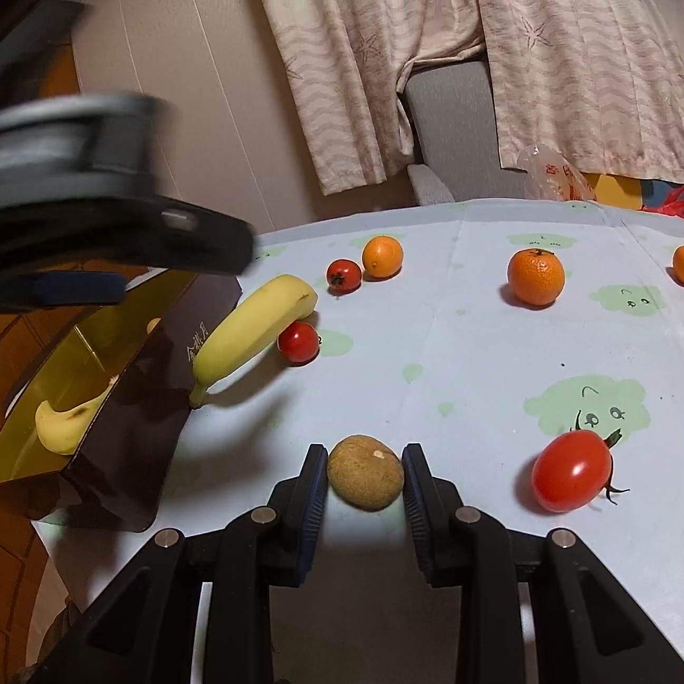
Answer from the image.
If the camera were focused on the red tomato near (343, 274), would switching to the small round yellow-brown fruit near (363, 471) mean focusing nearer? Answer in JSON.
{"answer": "yes"}
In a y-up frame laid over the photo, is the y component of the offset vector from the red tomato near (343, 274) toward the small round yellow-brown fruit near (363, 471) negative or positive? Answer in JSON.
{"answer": "negative"}
